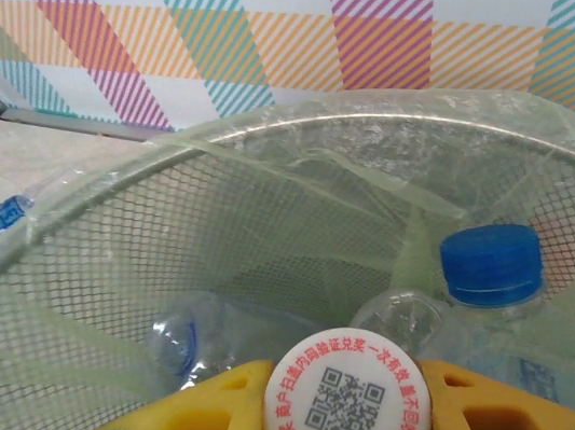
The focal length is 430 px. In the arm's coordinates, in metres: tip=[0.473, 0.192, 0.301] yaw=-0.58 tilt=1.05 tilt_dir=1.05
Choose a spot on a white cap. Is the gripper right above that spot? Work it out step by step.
White cap: pixel (348, 408)
Where the gripper would land: (346, 387)
Offset right in the picture ~ 0.002 m
Offset up in the picture ~ -0.009 m
Picture right, in the arm's axes = (cos(yaw), sin(yaw)) = (cos(-0.58), sin(-0.58)) = (0.836, -0.548)
Picture up, in the arm's axes = (-sin(yaw), cos(yaw)) = (0.548, 0.836)
Move = offset right * picture right + offset up * picture up = 0.002 * (0.836, -0.548) + (-0.009) * (0.548, 0.836) = (-0.003, -0.009) m
Target = tip + move = (0.473, 0.192) + (-0.003, -0.009) = (0.470, 0.183) m
Length of the move = sqrt((-0.003)**2 + (-0.009)**2) = 0.009 m
Lined up (within 0.02 m)? 0.009 < 0.02, so yes
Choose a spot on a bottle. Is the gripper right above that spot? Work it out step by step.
Bottle: pixel (470, 329)
Where the gripper would land: (346, 387)
Offset right in the picture ~ 0.038 m
Offset up in the picture ~ 0.031 m
Picture right, in the arm's axes = (cos(yaw), sin(yaw)) = (cos(-0.58), sin(-0.58)) = (0.836, -0.548)
Picture up, in the arm's axes = (-sin(yaw), cos(yaw)) = (0.548, 0.836)
Move = offset right * picture right + offset up * picture up = 0.038 * (0.836, -0.548) + 0.031 * (0.548, 0.836) = (0.049, 0.005) m
Target = tip + move = (0.473, 0.192) + (0.049, 0.005) = (0.522, 0.197) m
Length of the move = sqrt(0.049**2 + 0.005**2) = 0.049 m
Lined up (within 0.02 m)? 0.049 >= 0.02, so no
